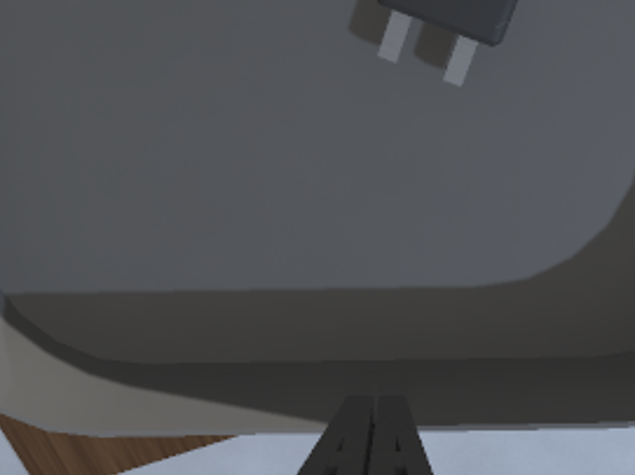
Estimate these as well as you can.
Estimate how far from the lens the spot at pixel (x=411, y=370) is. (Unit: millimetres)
292 mm

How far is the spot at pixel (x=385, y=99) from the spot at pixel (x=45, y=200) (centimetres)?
12.3 cm

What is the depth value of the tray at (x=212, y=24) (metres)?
0.266 m

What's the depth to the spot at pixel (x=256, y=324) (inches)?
11.9 in

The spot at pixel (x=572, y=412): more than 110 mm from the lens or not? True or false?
True

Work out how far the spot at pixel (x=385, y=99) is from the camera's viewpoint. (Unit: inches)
10.5 in

